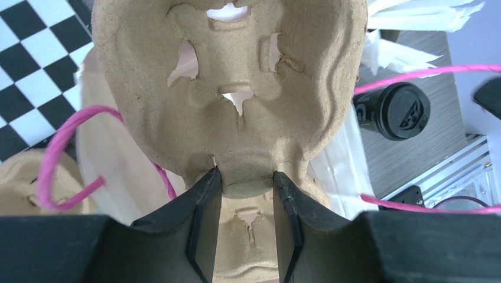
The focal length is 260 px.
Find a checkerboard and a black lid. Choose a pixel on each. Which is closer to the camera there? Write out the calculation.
Checkerboard: at (46, 42), depth ≈ 31.1 cm
Black lid: at (404, 102), depth ≈ 37.5 cm
Compare the depths: 31.1 < 37.5
Closer to the camera: checkerboard
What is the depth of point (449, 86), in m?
0.53
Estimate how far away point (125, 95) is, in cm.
10.4
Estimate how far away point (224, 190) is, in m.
0.14
